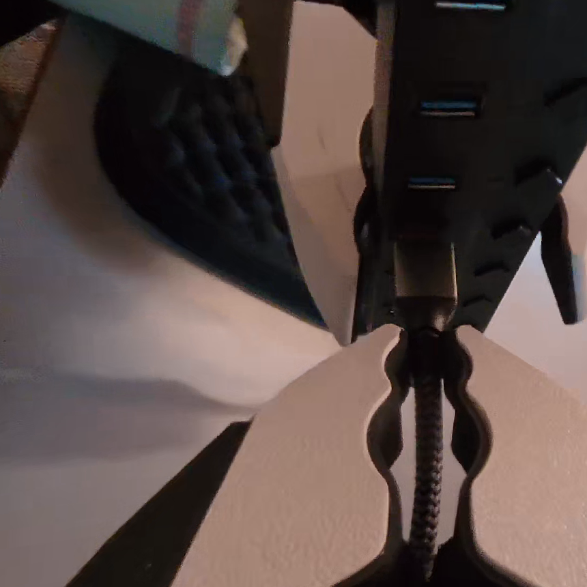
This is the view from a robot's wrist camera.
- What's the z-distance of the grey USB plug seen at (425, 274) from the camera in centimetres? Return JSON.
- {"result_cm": 13}
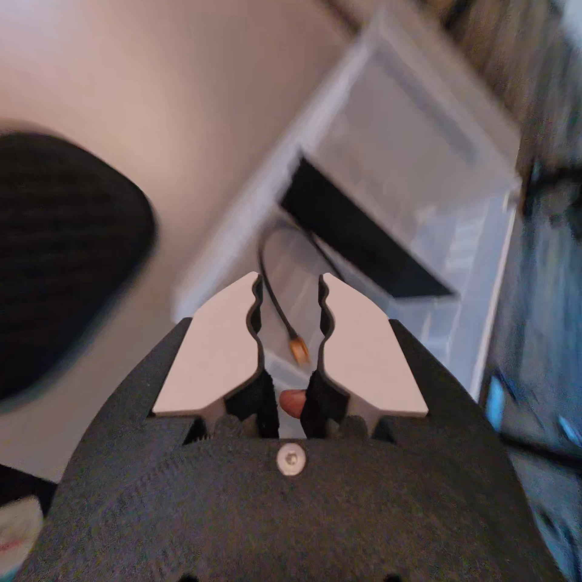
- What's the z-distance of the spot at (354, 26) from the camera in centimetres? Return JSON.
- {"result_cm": 35}
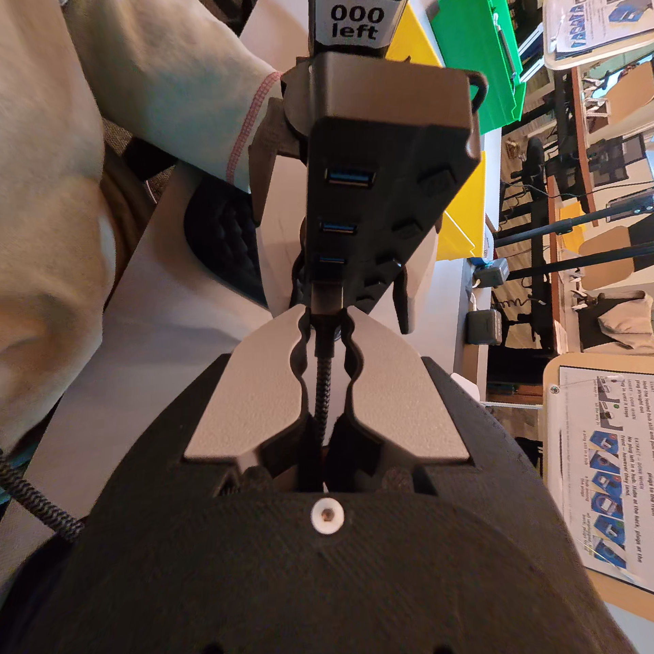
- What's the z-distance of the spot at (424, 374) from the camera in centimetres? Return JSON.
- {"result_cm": 9}
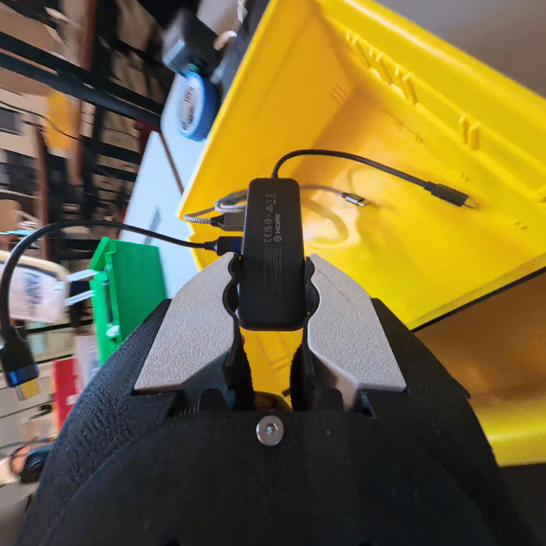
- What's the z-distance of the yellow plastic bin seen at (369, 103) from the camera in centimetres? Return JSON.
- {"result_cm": 20}
